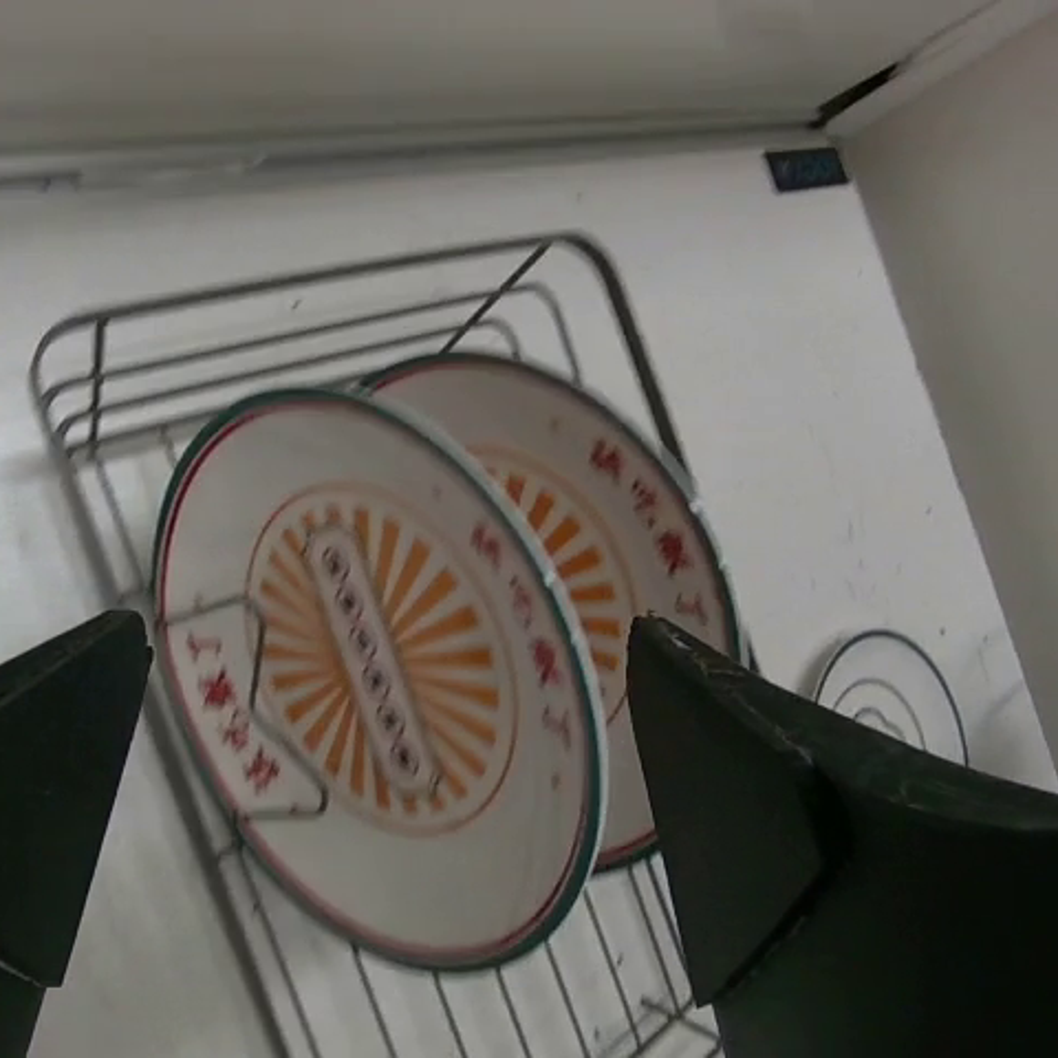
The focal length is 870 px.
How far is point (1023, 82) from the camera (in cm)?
65.0
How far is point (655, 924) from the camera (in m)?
0.473
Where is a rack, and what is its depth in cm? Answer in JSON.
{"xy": [128, 375], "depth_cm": 37.4}
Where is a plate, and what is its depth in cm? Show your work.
Position in the image: (369, 633)
Opposite edges: (242, 401), (518, 953)
Size in the image = √((518 − 242)² + (953 − 401)²) = 617 px
True size ≈ 19.1 cm
Distance = focal length × true size / size in the image = 870 × 19.1 / 617 = 26.9 cm
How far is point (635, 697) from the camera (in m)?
0.146
